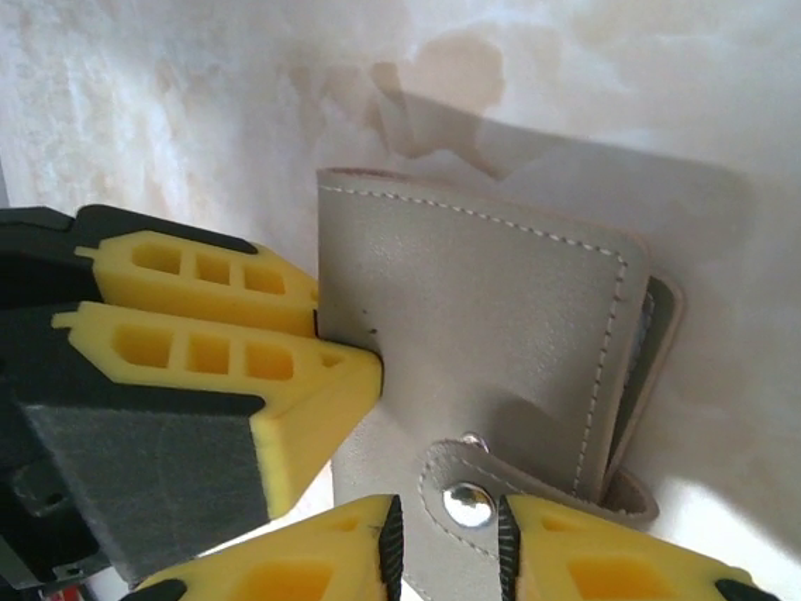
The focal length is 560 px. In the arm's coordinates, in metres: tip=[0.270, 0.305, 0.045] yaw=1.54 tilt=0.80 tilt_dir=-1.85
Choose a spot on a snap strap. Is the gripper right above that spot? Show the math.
Snap strap: pixel (470, 503)
Going straight down, the gripper lands at: (480, 503)
Gap right in the image ≈ -0.002 m
Gap up in the image ≈ -0.001 m
Image right, in the arm's axes = (cos(yaw), sin(yaw)) = (cos(1.54), sin(1.54)) = (0.031, 1.000)
Image up, in the arm's axes = (-sin(yaw), cos(yaw)) = (-1.000, 0.031)
Move = gap right × image right + gap up × image up = -0.002 × (0.031, 1.000) + (-0.001) × (-1.000, 0.031) = (0.001, -0.002) m
Goal = tip + move = (0.270, 0.305) + (0.001, -0.002) = (0.271, 0.303) m
Length of the move = √(0.001² + (-0.002)²) = 0.002 m
Lined up (within 0.02 m)? 0.002 < 0.02, so yes
